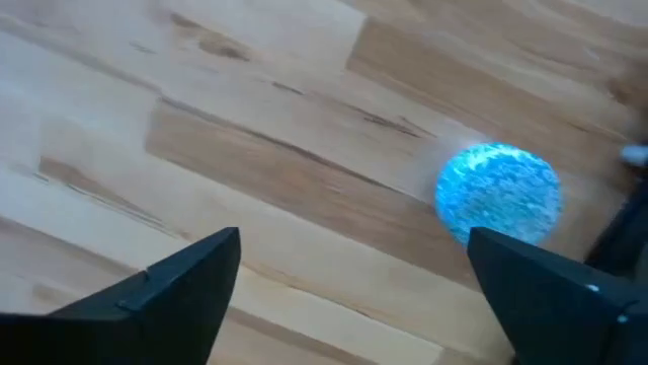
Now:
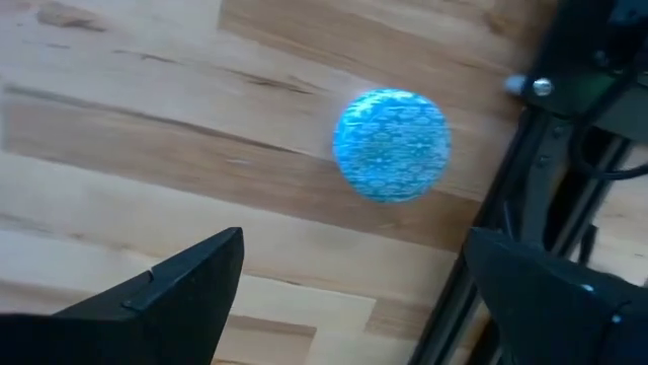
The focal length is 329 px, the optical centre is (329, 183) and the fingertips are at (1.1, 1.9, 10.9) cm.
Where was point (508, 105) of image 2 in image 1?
[619, 173]
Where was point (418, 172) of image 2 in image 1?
[524, 232]
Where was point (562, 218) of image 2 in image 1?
out of view
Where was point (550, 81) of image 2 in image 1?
out of view
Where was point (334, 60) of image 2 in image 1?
[448, 109]
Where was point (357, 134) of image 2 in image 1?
[469, 185]
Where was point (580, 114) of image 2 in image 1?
out of view
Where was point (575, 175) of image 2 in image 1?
out of view
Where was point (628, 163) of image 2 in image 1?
out of view
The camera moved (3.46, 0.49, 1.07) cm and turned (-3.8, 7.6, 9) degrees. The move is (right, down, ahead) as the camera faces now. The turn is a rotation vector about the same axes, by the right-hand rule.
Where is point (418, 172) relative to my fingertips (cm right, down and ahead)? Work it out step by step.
Same point in image 1: (524, 232)
Lens distortion: small
Without the rotation = (524, 232) rotated by (3.8, -7.6, -9) degrees = (472, 182)
Parallax in x = 472 - 418 = 54 px
Pixels from centre = 472 - 329 = 143 px
Depth = (focal length * move right - pixels from centre * move ahead) / parallax = (329 * 3.46 - 143 * 1.07) / 54 = (1138.34 - 153.01) / 54 = 985.33 / 54 = 18.2 cm
Right of the camera = (x - centre x) * depth / focal length = (418 - 329) * 18.2 / 329 = 4.9 cm
Down from the camera = (y - centre y) * depth / focal length = (172 - 183) * 18.2 / 329 = -0.6 cm
Offset = (right, down, depth) - fingertips = (4.9, -0.6, 18.2) - (1.1, 1.9, 10.9) = (3.8, -2.5, 7.3) cm
Is that point where the fingertips would close? no
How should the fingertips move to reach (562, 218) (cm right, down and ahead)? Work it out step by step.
Same point in image 1: out of view, so can't triangulate
Estimated depth ≈ 23.0 cm
Right of the camera ≈ 16.5 cm
Down from the camera ≈ 2.5 cm
Offset = (right, down, depth) - fingertips = (16.5, 2.5, 23.0) - (1.1, 1.9, 10.9) = (15.4, 0.6, 12.1) cm
Is that point where the fingertips would close? no
